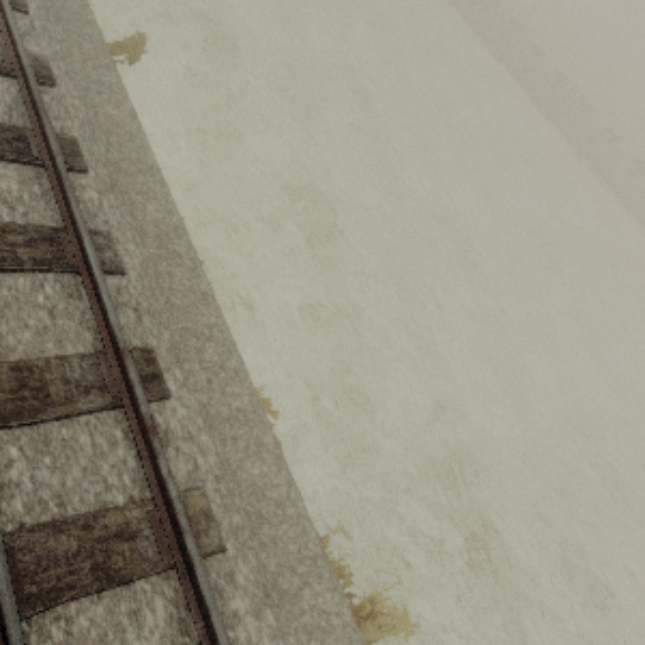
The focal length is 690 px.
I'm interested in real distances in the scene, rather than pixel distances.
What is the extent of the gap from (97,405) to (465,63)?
27.7 meters

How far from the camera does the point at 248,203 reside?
11945 mm

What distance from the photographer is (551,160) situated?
2891 centimetres

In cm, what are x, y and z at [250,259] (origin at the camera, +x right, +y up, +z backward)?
(-120, 108, -1104)

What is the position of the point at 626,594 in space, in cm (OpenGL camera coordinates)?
(476, -419, -1280)

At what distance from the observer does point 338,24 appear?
2135 cm

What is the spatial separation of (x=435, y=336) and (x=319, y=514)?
5831 millimetres

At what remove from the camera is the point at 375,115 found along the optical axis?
18.7m

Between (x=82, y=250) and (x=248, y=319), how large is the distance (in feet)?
12.4

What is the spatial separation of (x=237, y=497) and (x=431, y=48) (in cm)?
2461

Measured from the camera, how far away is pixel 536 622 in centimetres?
1072

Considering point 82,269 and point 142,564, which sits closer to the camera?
point 142,564

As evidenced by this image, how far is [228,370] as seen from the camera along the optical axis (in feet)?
25.1

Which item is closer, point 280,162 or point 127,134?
point 127,134

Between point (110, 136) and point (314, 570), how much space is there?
217 inches

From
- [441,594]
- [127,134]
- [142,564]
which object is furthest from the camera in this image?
[441,594]

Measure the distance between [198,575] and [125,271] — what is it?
120 inches

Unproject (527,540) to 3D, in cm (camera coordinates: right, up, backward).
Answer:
(302, -317, -1177)

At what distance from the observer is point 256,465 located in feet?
23.7

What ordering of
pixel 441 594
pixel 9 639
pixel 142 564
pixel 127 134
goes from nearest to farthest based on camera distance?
pixel 9 639, pixel 142 564, pixel 127 134, pixel 441 594

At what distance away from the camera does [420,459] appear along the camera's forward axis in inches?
436

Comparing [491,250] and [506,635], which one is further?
[491,250]

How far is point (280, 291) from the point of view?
11.1 m
